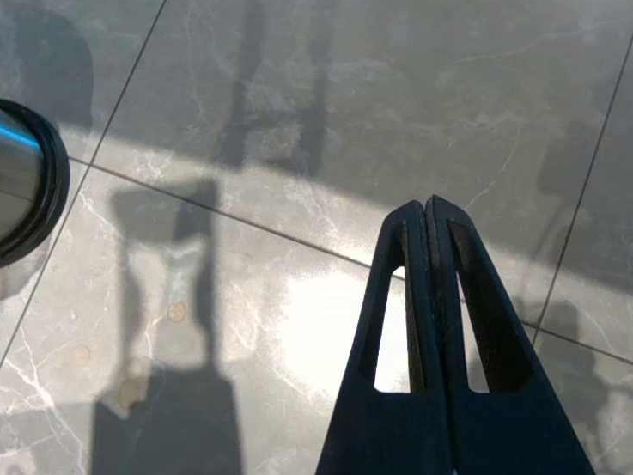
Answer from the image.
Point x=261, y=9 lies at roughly 75.5 cm from the camera.
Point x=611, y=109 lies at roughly 64.4 cm from the camera.
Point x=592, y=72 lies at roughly 65.7 cm from the camera.
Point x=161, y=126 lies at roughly 75.3 cm from the camera.
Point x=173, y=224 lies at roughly 72.9 cm from the camera.
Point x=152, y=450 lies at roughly 69.0 cm from the camera.
